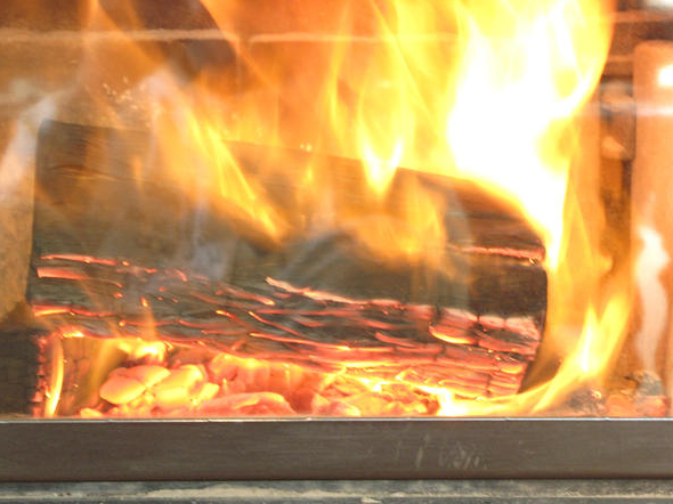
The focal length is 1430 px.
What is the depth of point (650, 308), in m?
0.697
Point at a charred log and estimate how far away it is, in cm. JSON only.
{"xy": [229, 250], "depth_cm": 69.4}
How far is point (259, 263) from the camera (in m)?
0.694
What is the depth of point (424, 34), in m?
0.707
